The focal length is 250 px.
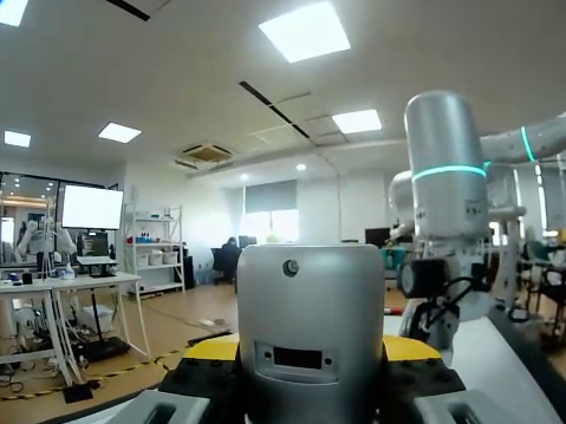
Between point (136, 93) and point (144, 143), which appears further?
point (144, 143)

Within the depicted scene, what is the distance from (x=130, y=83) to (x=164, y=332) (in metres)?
2.734

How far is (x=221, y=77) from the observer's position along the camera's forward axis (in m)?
2.256

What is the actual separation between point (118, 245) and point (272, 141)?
3.534 metres

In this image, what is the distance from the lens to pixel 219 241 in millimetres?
5824

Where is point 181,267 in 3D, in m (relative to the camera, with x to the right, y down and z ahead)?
(-2.116, 1.095, 4.769)

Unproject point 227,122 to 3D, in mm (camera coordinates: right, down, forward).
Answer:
(-792, -1244, 3269)

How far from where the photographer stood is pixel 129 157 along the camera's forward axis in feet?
13.464

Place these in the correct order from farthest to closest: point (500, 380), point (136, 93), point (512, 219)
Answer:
point (136, 93) → point (512, 219) → point (500, 380)

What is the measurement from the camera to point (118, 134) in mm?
3058

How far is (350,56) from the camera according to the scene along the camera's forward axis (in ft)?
6.345

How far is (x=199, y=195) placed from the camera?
556.7cm

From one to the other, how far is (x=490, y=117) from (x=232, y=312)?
15.199 ft

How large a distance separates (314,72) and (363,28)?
755 mm

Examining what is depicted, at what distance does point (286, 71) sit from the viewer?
222.8cm

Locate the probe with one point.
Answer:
[311,376]

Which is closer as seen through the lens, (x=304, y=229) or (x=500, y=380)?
(x=500, y=380)

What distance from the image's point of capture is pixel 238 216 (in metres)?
6.087
